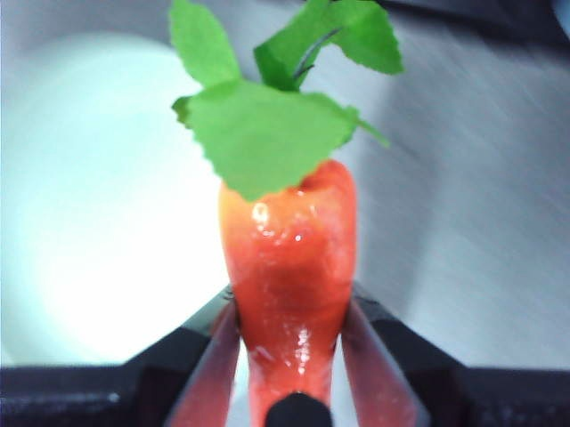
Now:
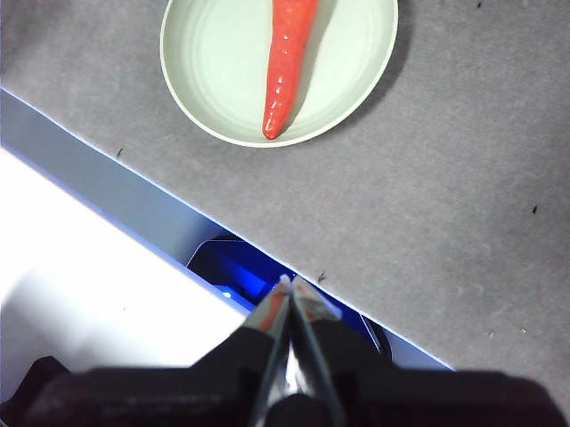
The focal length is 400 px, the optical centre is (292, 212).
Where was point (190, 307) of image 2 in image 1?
out of view
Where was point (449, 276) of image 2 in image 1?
out of view
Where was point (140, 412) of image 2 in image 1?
on the gripper
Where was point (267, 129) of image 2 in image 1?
hidden
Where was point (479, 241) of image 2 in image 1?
out of view
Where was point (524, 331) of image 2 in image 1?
out of view
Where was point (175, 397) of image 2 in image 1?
on the gripper
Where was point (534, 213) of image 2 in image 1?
out of view
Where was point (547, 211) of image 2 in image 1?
out of view
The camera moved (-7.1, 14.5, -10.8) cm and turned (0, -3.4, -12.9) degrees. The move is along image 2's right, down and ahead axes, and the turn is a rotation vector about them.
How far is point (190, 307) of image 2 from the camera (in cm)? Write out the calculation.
In image 1: out of view, so can't triangulate
Depth: about 34.1 cm
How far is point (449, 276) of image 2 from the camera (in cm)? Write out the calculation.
In image 1: out of view, so can't triangulate
Depth: about 30.1 cm
